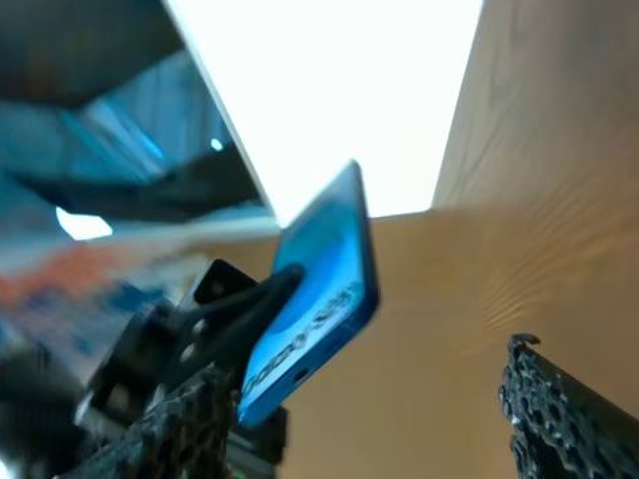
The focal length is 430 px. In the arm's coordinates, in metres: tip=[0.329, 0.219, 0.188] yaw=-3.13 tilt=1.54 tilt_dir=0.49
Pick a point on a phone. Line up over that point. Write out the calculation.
Phone: pixel (329, 310)
Where the gripper would land: right of the image
Offset right in the image ~ -0.049 m
Offset up in the image ~ -0.049 m
Image right, in the arm's axes = (cos(yaw), sin(yaw)) = (cos(-3.13), sin(-3.13)) = (-1.000, -0.012)
Image up, in the arm's axes = (-sin(yaw), cos(yaw)) = (0.012, -1.000)
Move = offset right * image right + offset up * image up = -0.049 * (-1.000, -0.012) + (-0.049) * (0.012, -1.000) = (0.048, 0.050) m
Goal = tip + move = (0.329, 0.219) + (0.048, 0.050) = (0.377, 0.269) m
Length of the move = sqrt(0.048**2 + 0.050**2) = 0.069 m
Already lined up (within 0.02 m)? 0.069 >= 0.02, so no
